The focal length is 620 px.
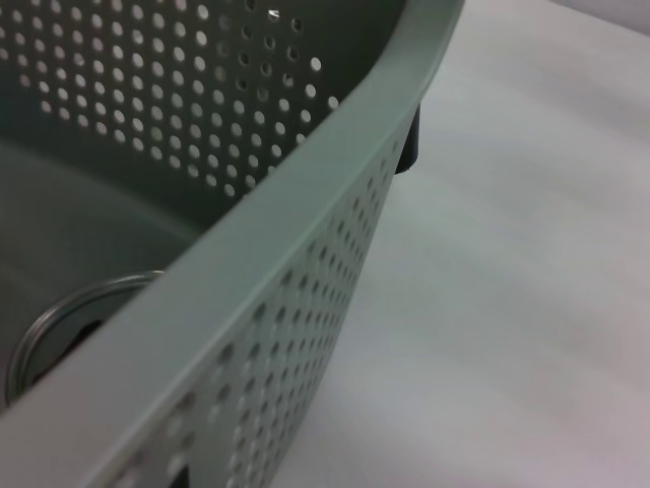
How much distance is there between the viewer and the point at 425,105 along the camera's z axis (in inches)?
17.27

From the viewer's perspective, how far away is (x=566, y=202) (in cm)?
37.8

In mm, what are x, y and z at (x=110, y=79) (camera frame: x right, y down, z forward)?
(-90, -73, 270)

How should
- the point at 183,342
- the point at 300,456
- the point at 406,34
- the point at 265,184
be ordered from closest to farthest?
the point at 183,342 → the point at 265,184 → the point at 406,34 → the point at 300,456

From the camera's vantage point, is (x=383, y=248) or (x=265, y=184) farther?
(x=383, y=248)

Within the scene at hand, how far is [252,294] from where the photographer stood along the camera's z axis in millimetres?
67

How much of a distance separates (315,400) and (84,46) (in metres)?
0.177

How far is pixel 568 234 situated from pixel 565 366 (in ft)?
0.332

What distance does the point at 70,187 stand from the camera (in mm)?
304

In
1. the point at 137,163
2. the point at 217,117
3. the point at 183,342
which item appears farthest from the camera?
the point at 137,163

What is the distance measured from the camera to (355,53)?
8.21 inches

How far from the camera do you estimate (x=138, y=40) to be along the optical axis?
0.253m

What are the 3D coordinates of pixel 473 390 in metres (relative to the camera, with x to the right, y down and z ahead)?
(0.065, 0.060, 0.260)

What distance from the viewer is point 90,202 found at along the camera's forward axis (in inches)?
11.80

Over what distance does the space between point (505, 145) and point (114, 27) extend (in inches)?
10.37

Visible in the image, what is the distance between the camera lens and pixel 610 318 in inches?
12.12

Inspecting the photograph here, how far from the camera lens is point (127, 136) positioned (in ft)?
0.933

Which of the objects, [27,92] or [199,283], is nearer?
[199,283]

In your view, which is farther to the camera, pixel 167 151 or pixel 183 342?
pixel 167 151

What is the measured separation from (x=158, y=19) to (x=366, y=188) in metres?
0.142

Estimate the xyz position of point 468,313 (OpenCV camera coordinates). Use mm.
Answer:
(71, 31, 293)

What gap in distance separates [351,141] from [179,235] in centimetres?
21.3

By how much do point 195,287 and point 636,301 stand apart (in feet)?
1.019
